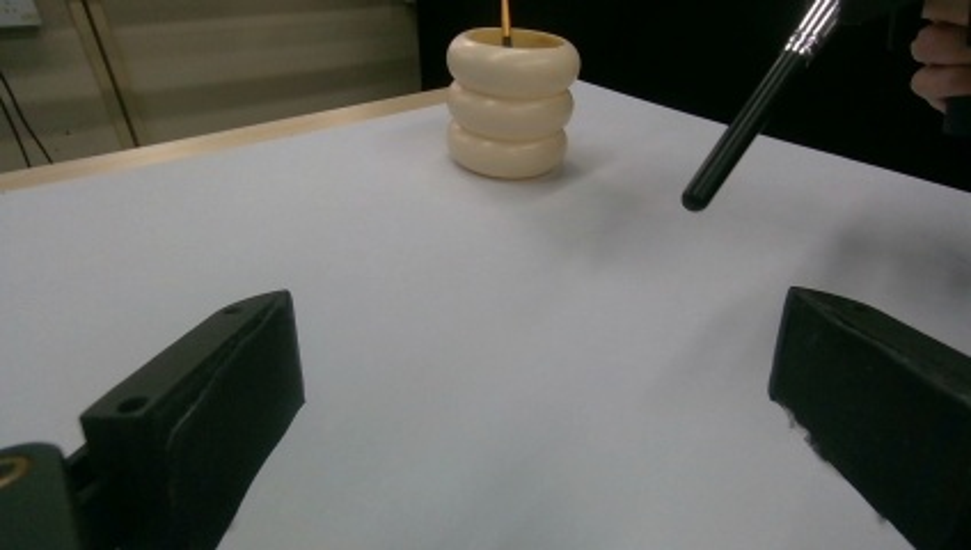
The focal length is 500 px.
> If the robot turns its camera a little to the left, does the handle move toward the middle of the view?
(A) yes
(B) no
B
> Cutting the print down the middle and keeping only the right piece, would you still have most of the handle?
(A) no
(B) yes
B
